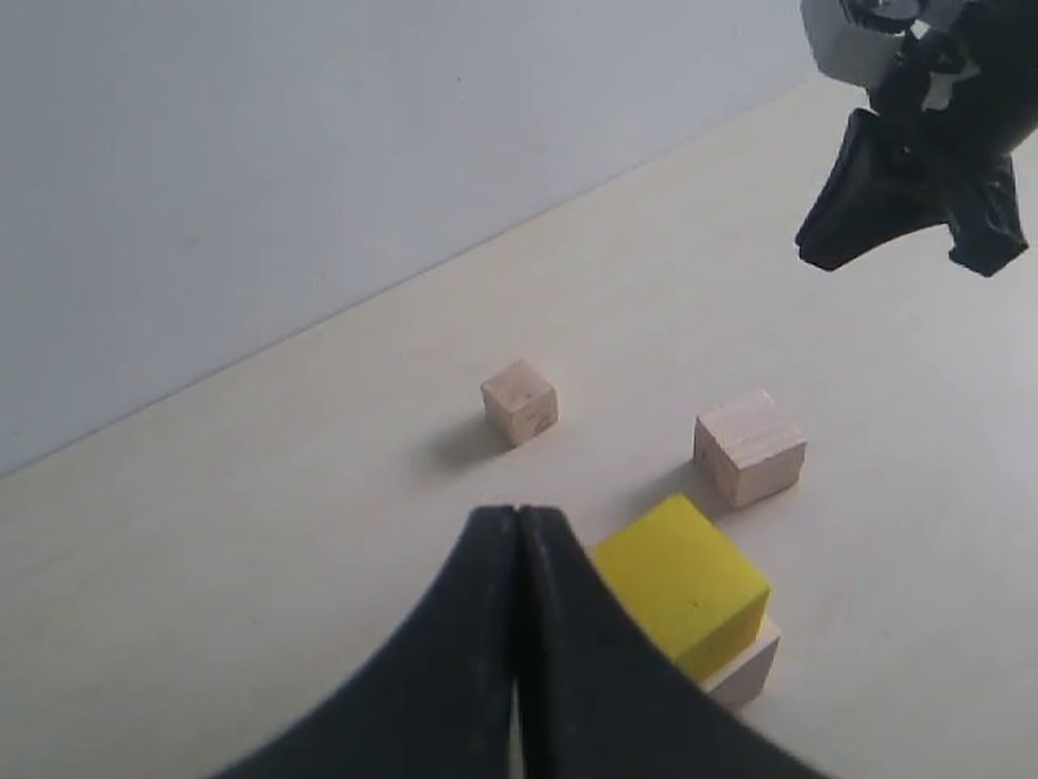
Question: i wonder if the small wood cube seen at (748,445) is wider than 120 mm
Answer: No

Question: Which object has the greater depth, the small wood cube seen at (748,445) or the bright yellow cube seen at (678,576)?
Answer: The small wood cube is the more distant one.

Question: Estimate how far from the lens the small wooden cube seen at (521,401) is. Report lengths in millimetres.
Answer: The depth is 558 mm.

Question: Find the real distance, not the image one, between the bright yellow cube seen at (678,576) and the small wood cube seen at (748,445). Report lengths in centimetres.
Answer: That's roughly 17.3 cm.

